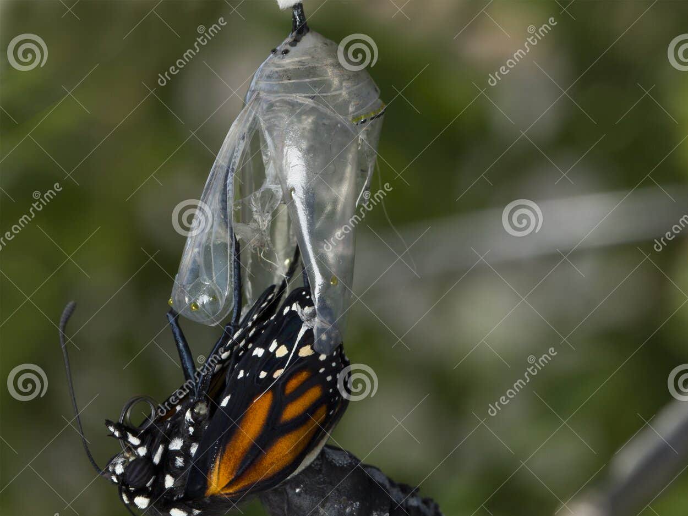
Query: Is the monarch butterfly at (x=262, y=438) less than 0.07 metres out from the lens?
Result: no
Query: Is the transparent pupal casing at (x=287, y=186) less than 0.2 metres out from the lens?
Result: yes
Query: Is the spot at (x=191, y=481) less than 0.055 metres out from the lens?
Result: no
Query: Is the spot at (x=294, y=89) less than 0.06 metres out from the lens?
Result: no
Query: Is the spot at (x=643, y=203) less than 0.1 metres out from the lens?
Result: no
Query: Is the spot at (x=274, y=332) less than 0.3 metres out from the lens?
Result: yes
